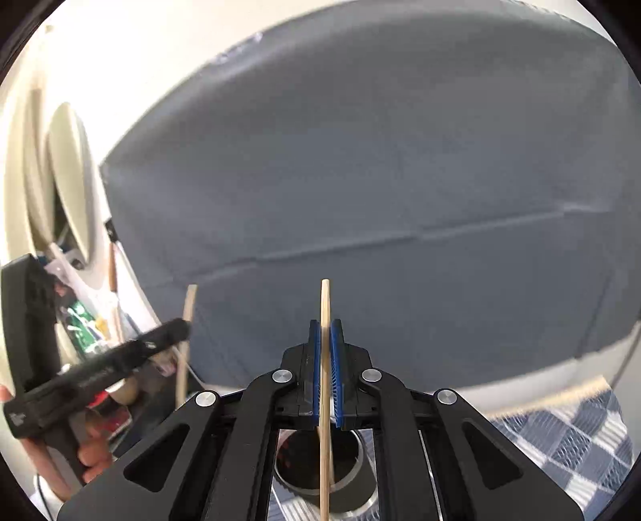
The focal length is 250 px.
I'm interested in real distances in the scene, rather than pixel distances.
Prompt: Between the spot at 350,223 and the spot at 240,306, what's the distance? No need to be exact.
Response: ~9 in

Prompt: By what amount is the spot at 240,306 deeper than the spot at 456,318? No need to be exact.
Response: ~4 in

Prompt: Say the depth of the spot at 199,139. No need to be exact.
Response: ~11 in

